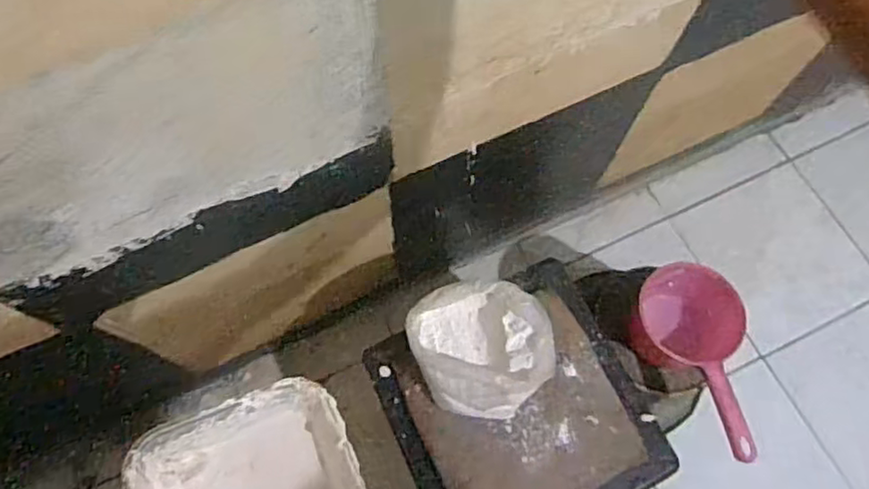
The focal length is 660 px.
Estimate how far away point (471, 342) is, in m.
0.750
